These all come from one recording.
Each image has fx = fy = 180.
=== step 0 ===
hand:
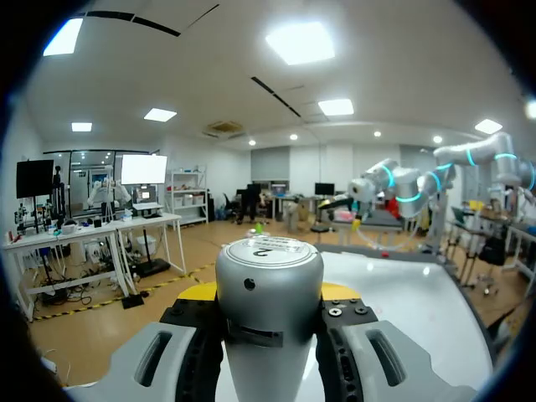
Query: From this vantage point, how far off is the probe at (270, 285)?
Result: Around 6 cm.
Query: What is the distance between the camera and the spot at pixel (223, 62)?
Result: Around 161 cm.
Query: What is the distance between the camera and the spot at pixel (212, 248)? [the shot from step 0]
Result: Around 296 cm.
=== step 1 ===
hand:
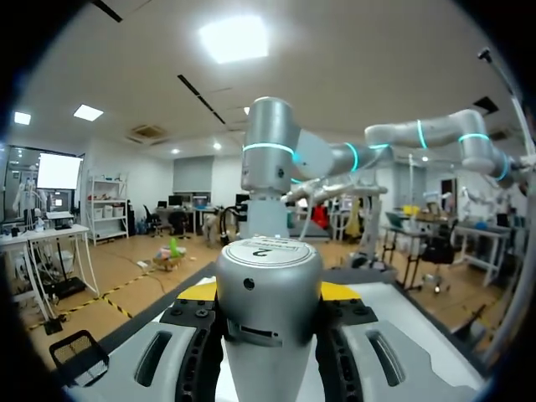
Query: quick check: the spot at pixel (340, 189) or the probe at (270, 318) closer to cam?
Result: The probe at (270, 318).
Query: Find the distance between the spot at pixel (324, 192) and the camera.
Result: Around 145 cm.
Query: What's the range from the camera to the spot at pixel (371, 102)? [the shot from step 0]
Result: Around 241 cm.
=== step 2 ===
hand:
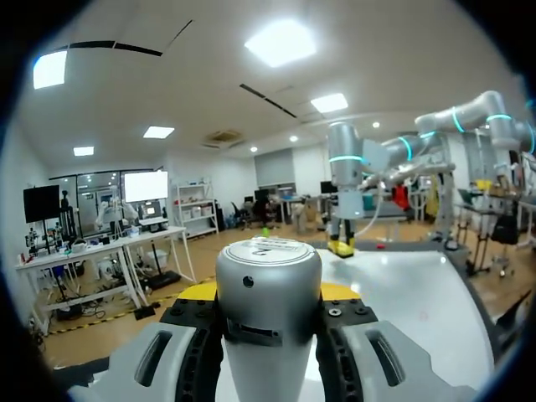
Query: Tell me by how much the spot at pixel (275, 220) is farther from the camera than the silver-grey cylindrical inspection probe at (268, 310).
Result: Around 566 cm.
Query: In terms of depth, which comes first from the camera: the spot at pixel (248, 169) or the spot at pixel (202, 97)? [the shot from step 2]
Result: The spot at pixel (202, 97).
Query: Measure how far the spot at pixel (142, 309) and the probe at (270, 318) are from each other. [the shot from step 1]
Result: Around 186 cm.
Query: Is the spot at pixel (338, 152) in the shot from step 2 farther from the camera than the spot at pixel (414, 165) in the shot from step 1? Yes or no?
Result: No.
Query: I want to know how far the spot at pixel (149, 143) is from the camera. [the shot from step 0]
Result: Around 437 cm.
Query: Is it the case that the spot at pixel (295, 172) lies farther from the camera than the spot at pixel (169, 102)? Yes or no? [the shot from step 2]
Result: Yes.
